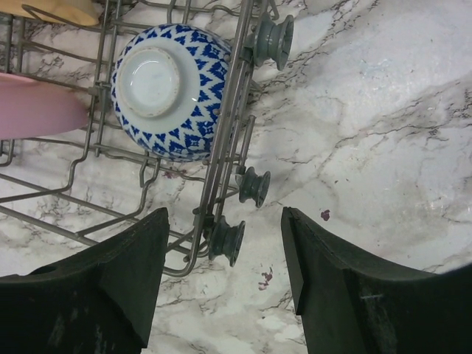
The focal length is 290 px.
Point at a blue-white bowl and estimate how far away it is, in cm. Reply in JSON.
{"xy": [169, 75], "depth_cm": 19.8}
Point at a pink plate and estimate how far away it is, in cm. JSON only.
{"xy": [37, 108], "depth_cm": 20.4}
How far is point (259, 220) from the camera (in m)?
0.265
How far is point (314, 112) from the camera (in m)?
0.242
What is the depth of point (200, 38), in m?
0.210
